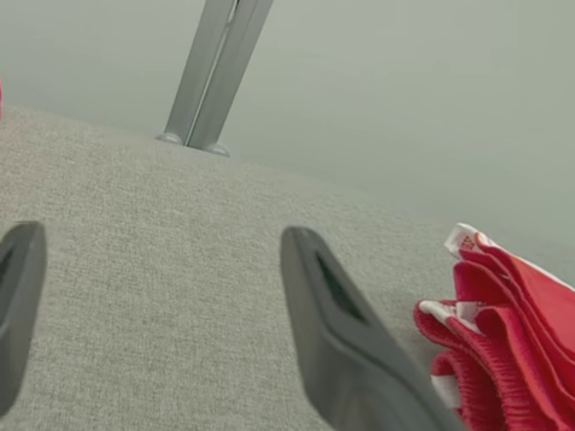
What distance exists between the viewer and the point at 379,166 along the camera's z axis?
85.8cm

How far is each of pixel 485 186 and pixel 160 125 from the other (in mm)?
466

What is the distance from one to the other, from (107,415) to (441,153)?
28.56 inches

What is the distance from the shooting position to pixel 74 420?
20.5 cm

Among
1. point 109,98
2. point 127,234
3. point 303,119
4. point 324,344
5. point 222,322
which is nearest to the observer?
point 324,344

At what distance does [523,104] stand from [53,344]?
2.508ft

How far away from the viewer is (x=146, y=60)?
0.707 m

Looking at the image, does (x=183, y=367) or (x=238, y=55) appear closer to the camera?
(x=183, y=367)

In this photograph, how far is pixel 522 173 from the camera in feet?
2.995

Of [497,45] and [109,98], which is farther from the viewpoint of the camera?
[497,45]

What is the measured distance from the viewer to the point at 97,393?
21.9 centimetres

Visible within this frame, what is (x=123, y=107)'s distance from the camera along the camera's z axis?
2.400 feet

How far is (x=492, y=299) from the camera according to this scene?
11.92 inches

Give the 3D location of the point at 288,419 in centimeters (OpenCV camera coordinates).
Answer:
(0.0, 8.5, 25.0)

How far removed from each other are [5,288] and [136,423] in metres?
0.152

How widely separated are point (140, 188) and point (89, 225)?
0.061 m

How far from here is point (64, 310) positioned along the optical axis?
24.4cm

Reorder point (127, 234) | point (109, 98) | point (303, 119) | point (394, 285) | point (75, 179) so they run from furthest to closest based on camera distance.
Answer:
point (303, 119), point (109, 98), point (394, 285), point (75, 179), point (127, 234)

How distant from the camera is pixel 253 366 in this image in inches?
10.50

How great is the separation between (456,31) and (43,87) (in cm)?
51.0

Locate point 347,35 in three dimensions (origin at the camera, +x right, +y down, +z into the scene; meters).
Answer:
(0.070, -0.219, 0.746)

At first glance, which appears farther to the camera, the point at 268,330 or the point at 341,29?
the point at 341,29

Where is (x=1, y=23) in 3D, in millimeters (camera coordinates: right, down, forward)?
(-334, -232, 642)
